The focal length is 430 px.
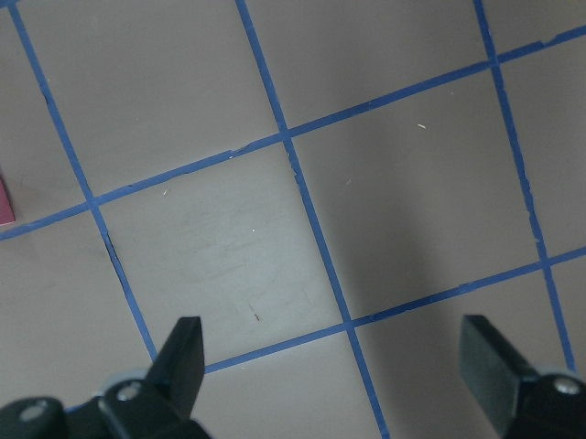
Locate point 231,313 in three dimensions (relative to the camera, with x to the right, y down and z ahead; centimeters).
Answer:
(-8.4, 11.5, 51.7)

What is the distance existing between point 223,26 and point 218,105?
8.5cm

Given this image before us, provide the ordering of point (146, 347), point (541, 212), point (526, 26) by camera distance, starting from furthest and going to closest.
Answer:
point (146, 347) > point (541, 212) > point (526, 26)

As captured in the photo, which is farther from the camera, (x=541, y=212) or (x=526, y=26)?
(x=541, y=212)

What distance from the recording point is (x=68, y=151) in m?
0.490

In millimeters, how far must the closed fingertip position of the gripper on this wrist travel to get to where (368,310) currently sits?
367

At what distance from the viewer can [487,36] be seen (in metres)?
0.460

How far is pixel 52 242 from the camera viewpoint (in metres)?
0.507

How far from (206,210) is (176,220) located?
38mm

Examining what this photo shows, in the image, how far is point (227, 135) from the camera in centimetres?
48.3

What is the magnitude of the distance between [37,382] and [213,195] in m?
0.331

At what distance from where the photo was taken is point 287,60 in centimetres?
46.9

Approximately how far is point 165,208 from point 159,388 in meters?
0.412

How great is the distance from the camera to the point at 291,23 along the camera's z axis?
0.463 meters

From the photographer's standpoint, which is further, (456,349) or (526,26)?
(456,349)

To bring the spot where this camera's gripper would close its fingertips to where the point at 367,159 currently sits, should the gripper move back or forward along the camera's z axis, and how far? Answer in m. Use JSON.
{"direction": "forward", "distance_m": 0.325}

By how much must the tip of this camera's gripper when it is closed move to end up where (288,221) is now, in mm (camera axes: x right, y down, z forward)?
(-25, -34, 338)

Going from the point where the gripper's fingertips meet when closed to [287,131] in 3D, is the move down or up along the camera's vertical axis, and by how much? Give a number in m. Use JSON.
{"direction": "up", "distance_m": 0.136}

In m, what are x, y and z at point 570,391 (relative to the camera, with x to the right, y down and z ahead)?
(0.060, 0.039, 0.094)

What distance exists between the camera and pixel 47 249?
50.9cm

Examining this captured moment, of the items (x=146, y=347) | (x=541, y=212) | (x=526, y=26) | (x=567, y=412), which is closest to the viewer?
(x=567, y=412)

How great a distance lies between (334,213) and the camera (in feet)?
1.623

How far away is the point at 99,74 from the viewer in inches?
18.72

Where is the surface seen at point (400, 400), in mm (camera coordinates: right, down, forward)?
(124, 226, 530)

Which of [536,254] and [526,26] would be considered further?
[536,254]

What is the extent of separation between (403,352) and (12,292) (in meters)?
0.481

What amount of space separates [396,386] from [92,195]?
1.412ft
